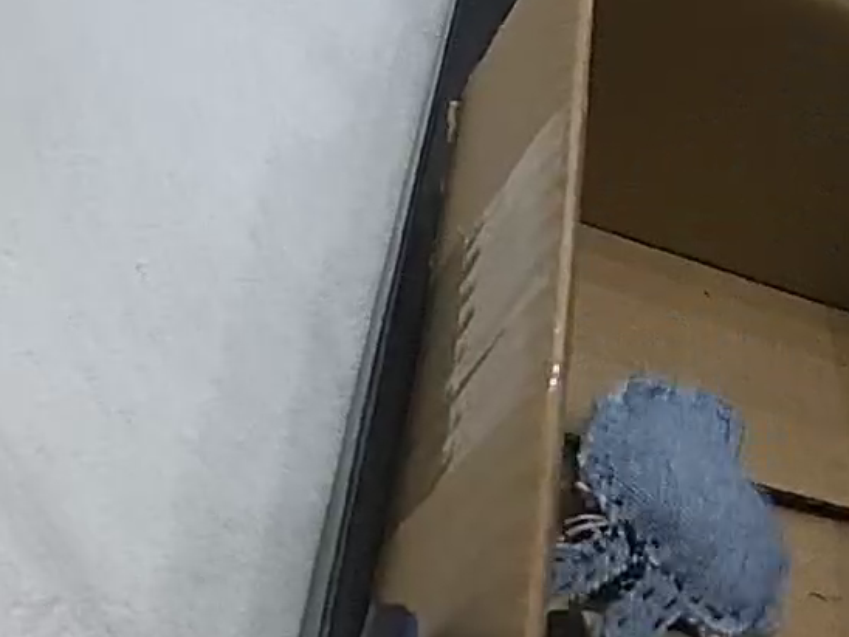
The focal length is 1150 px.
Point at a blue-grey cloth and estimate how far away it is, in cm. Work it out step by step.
Location: (679, 543)
Opposite edges: (608, 394), (693, 635)
Apparent size = sqrt((693 - 608)**2 + (635 - 394)**2) = 256 px
True size ~ 5.7 cm
Depth = focal length * true size / apparent size = 1150 * 5.7 / 256 = 25.6 cm
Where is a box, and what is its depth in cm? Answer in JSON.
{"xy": [696, 137], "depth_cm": 28.1}
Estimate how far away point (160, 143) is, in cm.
29.2
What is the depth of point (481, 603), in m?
0.151
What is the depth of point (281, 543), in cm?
24.1
